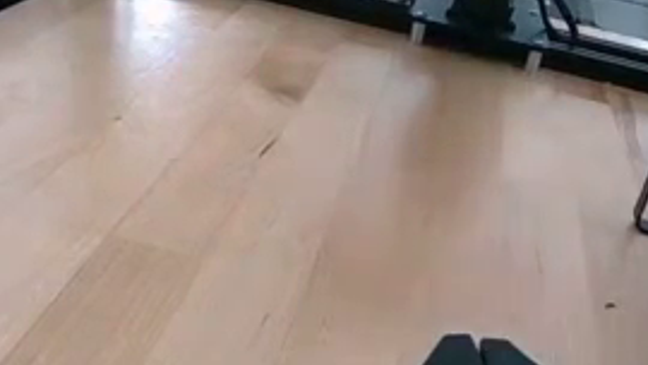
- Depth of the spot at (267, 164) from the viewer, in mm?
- 449 millimeters
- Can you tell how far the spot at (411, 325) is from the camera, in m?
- 0.341 meters
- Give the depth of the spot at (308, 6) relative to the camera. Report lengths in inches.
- 28.2 inches
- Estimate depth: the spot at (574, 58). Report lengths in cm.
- 68.3 centimeters
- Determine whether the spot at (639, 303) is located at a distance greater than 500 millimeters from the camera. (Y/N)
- N
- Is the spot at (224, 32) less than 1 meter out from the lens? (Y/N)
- Y
